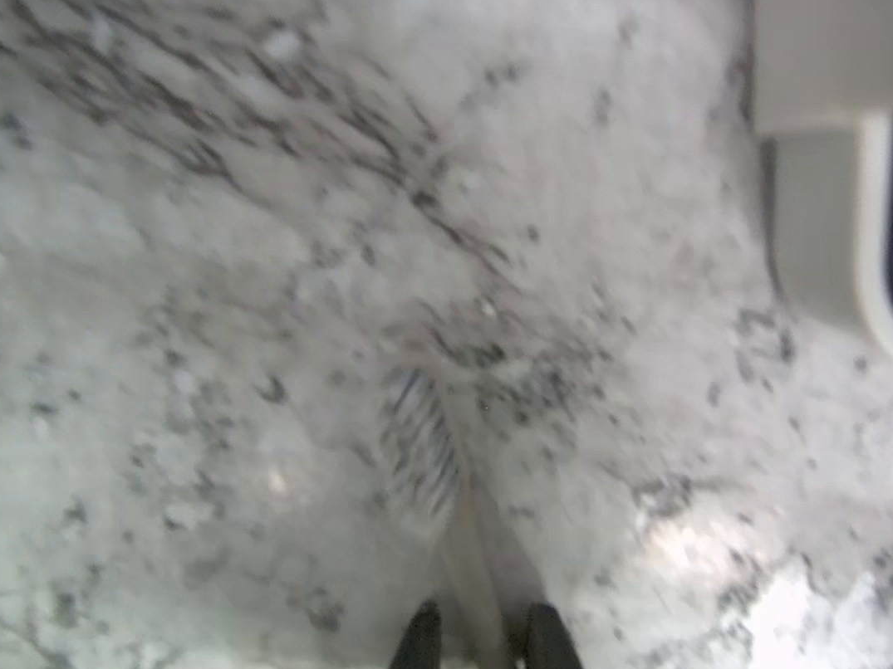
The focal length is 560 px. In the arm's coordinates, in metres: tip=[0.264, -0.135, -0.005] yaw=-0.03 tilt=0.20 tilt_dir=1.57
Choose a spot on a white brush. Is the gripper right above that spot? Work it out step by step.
White brush: at (458, 524)
Spot straight below the gripper: (473, 633)
Error right in the image ~ -0.002 m
Error up in the image ~ 0.027 m
Image right, in the arm's axes = (cos(yaw), sin(yaw)) = (cos(-0.03), sin(-0.03)) = (1.000, -0.030)
Image up, in the arm's axes = (-sin(yaw), cos(yaw)) = (0.030, 1.000)
Move = error right * image right + error up * image up = -0.002 * (1.000, -0.030) + 0.027 * (0.030, 1.000) = (-0.001, 0.027) m
Goal = tip + move = (0.264, -0.135) + (-0.001, 0.027) = (0.263, -0.108) m
Distance to move = sqrt((-0.001)**2 + 0.027**2) = 0.027 m
Lined up (within 0.02 m)? 0.027 >= 0.02, so no
